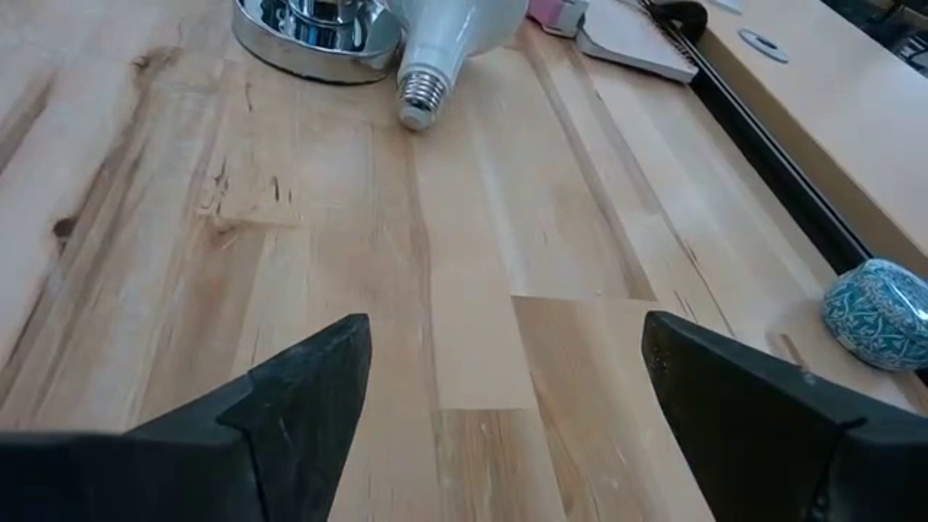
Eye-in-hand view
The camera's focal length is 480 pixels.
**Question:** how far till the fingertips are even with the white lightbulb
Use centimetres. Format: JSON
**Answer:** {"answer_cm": 19.8}

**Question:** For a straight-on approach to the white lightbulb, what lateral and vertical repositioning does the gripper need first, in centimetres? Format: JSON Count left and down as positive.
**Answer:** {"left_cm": 1.6, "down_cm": -8.6}

